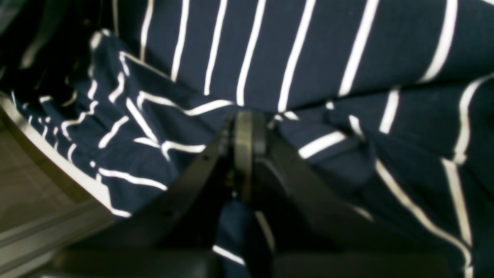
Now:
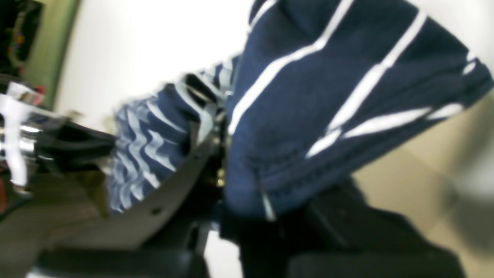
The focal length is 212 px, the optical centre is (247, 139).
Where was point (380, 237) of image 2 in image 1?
on the gripper
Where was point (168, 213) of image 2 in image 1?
on the gripper
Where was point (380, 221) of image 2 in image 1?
on the gripper
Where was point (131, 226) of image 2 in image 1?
on the gripper
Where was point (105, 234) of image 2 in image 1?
on the gripper
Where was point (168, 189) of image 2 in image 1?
on the gripper
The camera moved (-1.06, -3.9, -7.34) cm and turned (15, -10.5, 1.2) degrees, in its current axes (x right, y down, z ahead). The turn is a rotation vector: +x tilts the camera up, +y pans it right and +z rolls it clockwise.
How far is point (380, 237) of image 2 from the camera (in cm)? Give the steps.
In image 1: it moves with the camera, so can't triangulate
Estimated depth ≈ 5.0 cm
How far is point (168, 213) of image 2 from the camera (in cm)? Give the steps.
In image 1: it moves with the camera, so can't triangulate
Estimated depth ≈ 5.5 cm
